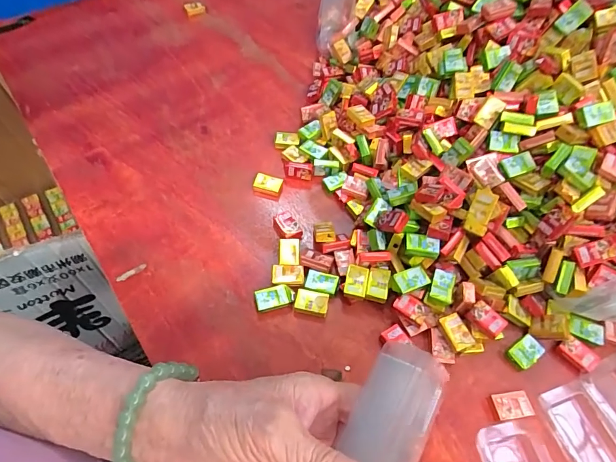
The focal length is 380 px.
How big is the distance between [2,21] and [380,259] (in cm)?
56.7

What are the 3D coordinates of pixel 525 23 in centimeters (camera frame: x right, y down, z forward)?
(20.1, -19.2, 35.4)

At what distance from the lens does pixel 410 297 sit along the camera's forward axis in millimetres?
295

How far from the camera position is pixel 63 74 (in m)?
0.441

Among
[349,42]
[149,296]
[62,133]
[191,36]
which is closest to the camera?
[149,296]

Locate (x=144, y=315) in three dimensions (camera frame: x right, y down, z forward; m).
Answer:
(-0.126, 0.065, 0.296)

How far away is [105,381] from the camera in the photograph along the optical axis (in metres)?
0.225

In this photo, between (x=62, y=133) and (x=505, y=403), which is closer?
(x=505, y=403)

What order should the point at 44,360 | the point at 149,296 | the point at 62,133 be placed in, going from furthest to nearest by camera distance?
the point at 62,133
the point at 149,296
the point at 44,360

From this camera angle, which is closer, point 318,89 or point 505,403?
point 505,403

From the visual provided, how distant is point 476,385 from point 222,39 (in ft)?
1.625

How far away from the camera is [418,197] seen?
305mm

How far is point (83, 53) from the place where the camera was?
1.537 feet

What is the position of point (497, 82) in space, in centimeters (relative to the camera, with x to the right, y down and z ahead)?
(16.6, -13.0, 33.6)

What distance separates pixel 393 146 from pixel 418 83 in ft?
0.207

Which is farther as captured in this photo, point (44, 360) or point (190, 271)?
point (190, 271)

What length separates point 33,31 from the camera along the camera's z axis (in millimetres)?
487

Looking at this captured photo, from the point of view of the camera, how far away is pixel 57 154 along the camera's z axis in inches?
14.95

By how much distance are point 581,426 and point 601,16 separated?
333 millimetres

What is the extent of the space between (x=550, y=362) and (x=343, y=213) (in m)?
0.199

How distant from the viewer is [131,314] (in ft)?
0.972

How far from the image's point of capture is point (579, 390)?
27.3 centimetres

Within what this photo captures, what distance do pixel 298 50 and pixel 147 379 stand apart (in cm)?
42.5
